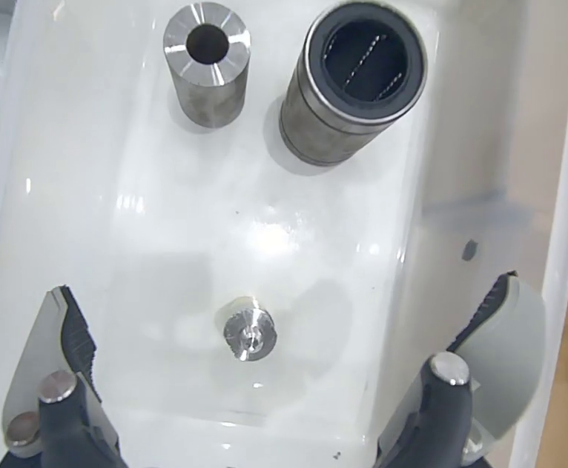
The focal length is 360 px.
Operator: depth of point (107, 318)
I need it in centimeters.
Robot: It's roughly 19.3 cm from the lens.
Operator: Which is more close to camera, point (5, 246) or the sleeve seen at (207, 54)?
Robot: Point (5, 246) is in front.
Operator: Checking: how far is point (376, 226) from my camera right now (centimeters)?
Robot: That's 21.6 cm.
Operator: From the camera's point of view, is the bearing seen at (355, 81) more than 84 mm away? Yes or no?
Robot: yes
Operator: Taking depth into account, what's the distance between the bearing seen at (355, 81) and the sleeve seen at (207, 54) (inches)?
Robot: Around 2.9 in.
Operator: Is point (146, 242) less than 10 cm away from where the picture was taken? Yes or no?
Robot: no
